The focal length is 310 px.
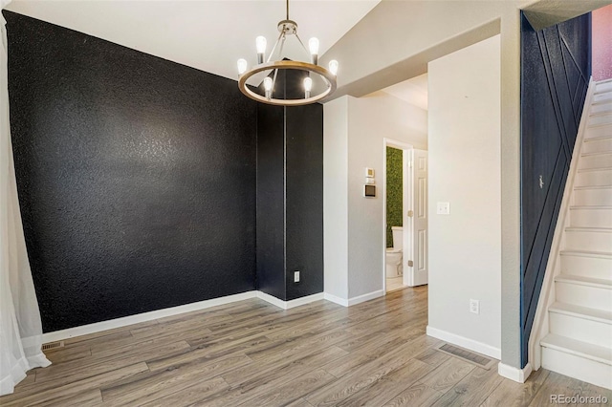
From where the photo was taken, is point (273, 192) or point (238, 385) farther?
point (273, 192)

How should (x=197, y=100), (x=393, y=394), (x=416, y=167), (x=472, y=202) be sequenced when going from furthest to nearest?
(x=416, y=167) > (x=197, y=100) > (x=472, y=202) > (x=393, y=394)

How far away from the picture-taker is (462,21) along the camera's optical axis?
8.04ft

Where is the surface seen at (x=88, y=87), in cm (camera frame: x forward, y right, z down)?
(296, -205, -110)

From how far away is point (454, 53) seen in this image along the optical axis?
2.73 meters

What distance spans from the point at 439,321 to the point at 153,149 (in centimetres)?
330

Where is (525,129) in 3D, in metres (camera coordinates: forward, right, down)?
(2.22, 1.55, -0.52)

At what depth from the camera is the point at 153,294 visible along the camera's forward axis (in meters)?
3.31

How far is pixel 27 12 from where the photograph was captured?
2.67 meters

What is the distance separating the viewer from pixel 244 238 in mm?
4012

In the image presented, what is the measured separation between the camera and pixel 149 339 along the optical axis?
2857mm

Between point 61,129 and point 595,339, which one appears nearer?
point 595,339

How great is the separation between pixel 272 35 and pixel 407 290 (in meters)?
3.72

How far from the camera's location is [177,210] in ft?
11.4

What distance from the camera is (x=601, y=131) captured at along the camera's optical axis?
369 centimetres

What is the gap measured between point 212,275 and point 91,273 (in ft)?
3.99

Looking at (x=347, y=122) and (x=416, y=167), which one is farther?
(x=416, y=167)

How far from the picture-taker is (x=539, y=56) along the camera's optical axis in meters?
2.53

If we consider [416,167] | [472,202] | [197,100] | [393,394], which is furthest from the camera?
[416,167]

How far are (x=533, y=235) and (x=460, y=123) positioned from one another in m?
1.05

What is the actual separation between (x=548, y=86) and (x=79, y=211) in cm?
432

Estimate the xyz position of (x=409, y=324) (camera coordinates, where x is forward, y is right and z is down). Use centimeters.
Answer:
(320, 106, 123)

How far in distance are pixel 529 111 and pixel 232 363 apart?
291 centimetres
